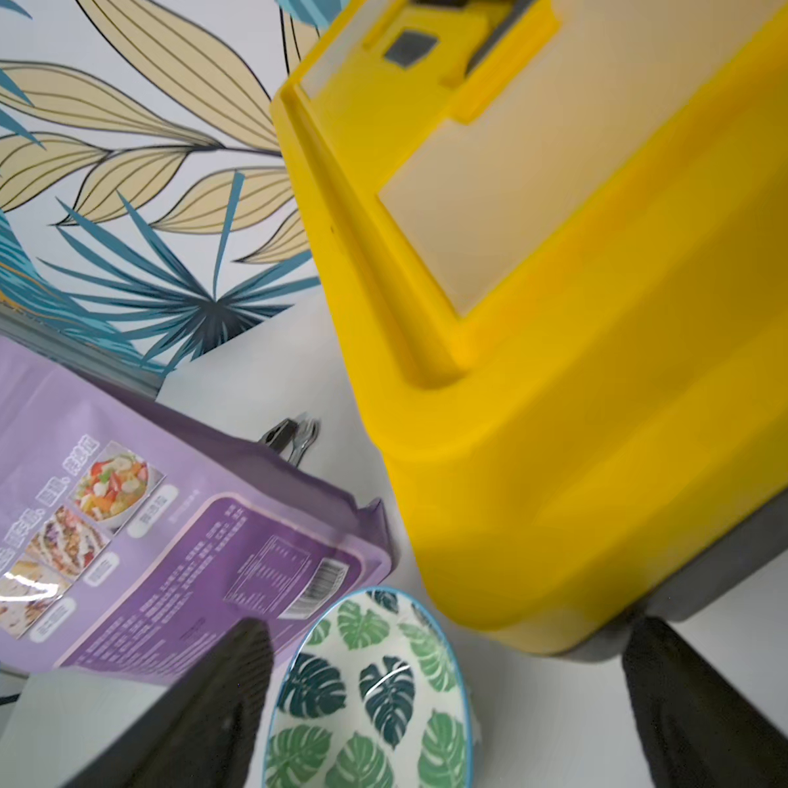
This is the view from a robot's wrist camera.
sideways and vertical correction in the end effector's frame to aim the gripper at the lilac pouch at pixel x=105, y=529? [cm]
17.7 cm to the left and 7.4 cm down
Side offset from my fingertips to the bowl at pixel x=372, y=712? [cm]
4.1 cm to the left
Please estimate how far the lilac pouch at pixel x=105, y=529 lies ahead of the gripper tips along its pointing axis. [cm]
around 10.9 cm
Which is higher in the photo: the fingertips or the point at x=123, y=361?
the point at x=123, y=361
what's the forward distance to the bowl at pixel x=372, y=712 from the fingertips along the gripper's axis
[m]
around 0.077 m
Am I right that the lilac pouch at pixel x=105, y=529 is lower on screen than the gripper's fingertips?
no
